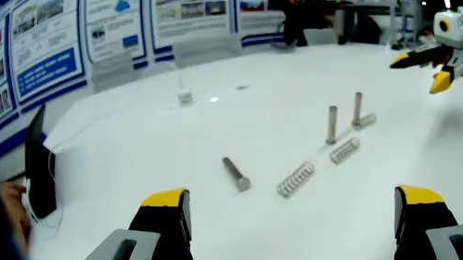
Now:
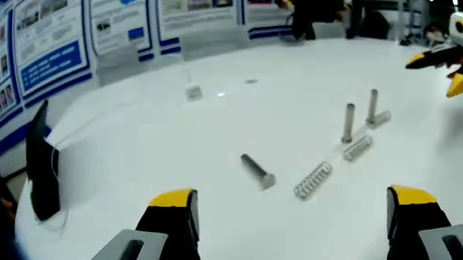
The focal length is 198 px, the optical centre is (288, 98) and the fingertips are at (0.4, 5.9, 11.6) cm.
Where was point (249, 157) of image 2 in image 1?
[229, 161]
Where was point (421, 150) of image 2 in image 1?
[409, 150]
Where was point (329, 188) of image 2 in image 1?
[312, 188]
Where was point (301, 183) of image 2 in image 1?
[283, 181]
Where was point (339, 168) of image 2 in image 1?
[322, 169]
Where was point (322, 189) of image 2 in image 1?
[305, 189]
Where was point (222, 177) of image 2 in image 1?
[208, 179]
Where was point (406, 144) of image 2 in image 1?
[392, 144]
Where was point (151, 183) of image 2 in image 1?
[141, 185]
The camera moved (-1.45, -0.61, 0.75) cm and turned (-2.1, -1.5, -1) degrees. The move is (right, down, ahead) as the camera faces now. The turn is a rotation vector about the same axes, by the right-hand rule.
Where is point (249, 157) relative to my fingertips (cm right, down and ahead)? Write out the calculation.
Same point in image 1: (229, 161)
Lens distortion: too large to triangulate
Estimated depth ≈ 23.1 cm
Right of the camera ≈ -4.8 cm
Down from the camera ≈ 7.3 cm
Offset = (right, down, depth) - fingertips = (-4.8, 7.3, 23.1) - (0.4, 5.9, 11.6) = (-5.2, 1.4, 11.5) cm
Between the fingers? no
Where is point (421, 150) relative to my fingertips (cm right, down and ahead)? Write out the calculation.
Same point in image 1: (409, 150)
Lens distortion: too large to triangulate
Estimated depth ≈ 23.4 cm
Right of the camera ≈ 19.4 cm
Down from the camera ≈ 7.6 cm
Offset = (right, down, depth) - fingertips = (19.4, 7.6, 23.4) - (0.4, 5.9, 11.6) = (19.0, 1.7, 11.8) cm
Between the fingers? no
